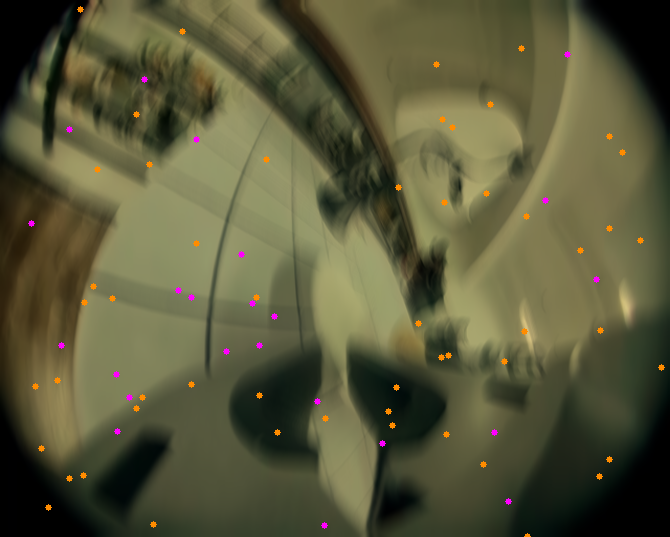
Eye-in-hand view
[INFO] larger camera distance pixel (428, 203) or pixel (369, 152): pixel (428, 203)
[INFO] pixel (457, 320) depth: 146.9 inches
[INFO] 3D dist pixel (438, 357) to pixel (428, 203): 229.5 inches
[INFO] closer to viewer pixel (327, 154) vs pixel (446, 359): pixel (446, 359)
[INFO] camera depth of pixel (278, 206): 6.0 inches
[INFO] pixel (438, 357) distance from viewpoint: 7.8 inches
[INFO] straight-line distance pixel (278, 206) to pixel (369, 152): 23.4 inches
